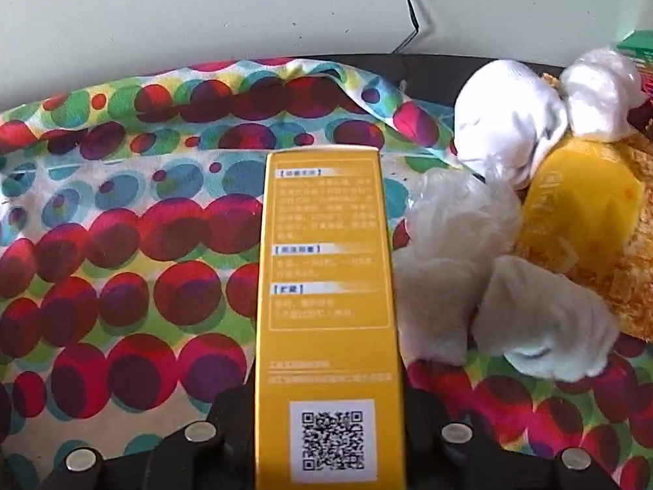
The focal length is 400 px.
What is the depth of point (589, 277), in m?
0.161
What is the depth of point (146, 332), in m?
0.155
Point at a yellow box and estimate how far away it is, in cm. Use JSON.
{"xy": [328, 388], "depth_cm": 7.8}
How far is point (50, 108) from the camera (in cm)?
16.8
